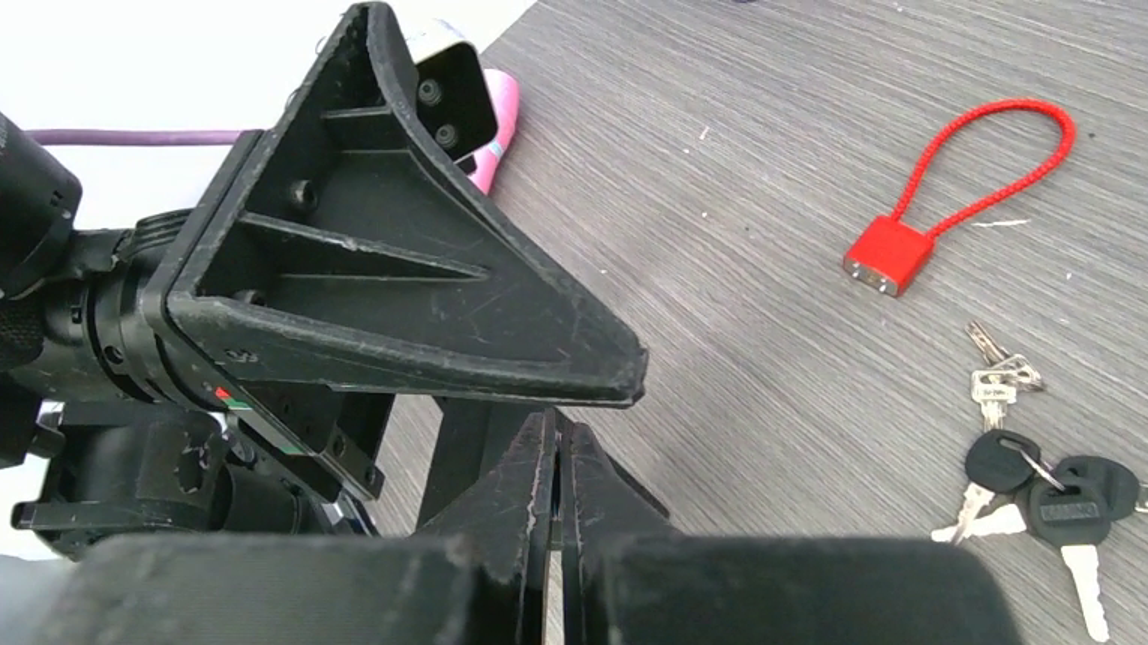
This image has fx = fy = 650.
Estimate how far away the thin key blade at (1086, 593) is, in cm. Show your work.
Actual size ≈ 3.6 cm
Opposite edges: (1078, 547), (1096, 641)
Size in the image = √((1096 - 1078)² + (641 - 547)²) = 96 px
Distance from the camera = focal length × actual size / size in the image = 650 × 3.6 / 96 = 24.4 cm
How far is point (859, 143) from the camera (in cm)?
38.8
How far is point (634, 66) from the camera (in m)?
0.489
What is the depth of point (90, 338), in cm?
17.8
